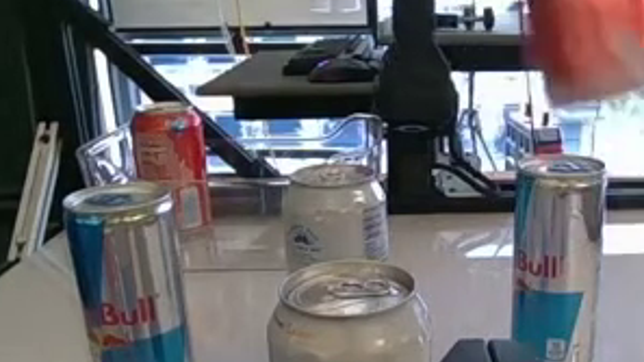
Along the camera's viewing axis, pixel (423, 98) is 71.2 centimetres out.
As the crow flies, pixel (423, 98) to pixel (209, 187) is 23.4 centimetres.
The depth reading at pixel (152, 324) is 36.2 centimetres.
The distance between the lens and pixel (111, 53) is 72.6 centimetres.
